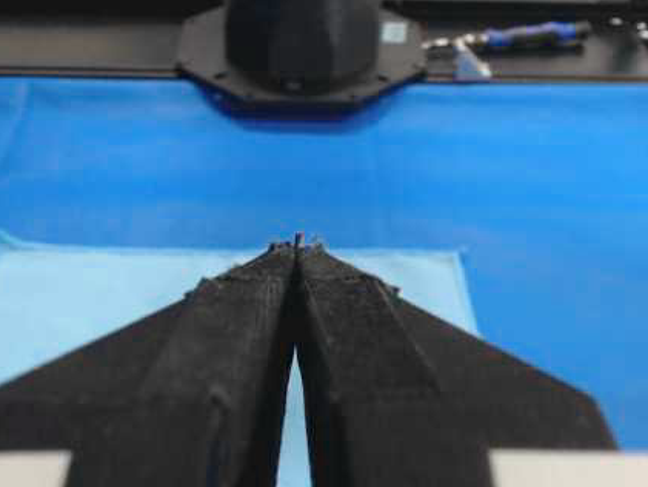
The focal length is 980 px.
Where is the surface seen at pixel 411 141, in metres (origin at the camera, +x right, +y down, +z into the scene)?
(0.065, -0.077, 0.734)

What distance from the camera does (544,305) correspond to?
579mm

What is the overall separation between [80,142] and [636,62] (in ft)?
1.570

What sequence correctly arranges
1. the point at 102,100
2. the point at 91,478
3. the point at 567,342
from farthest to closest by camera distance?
the point at 102,100
the point at 567,342
the point at 91,478

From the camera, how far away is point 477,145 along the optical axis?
731mm

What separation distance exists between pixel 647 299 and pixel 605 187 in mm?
127

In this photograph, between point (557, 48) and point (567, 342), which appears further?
point (557, 48)

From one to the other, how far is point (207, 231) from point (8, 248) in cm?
12.5

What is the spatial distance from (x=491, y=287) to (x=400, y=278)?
55mm

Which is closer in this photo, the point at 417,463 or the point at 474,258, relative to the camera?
the point at 417,463

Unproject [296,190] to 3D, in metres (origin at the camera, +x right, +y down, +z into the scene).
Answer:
(-0.019, -0.036, 0.670)

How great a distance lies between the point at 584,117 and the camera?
77.8 cm

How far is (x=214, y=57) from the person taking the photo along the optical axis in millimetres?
788

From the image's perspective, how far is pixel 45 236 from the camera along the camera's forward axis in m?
0.618

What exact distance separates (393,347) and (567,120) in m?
0.704

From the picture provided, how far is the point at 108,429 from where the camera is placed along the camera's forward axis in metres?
0.076

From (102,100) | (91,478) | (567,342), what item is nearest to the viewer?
(91,478)

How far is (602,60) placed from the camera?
2.815 ft

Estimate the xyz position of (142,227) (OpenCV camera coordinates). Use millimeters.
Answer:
(-118, -10, 631)

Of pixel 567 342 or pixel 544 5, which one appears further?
pixel 544 5

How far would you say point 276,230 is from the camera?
63.0 centimetres

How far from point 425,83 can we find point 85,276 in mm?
363

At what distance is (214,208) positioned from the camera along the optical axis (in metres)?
0.650
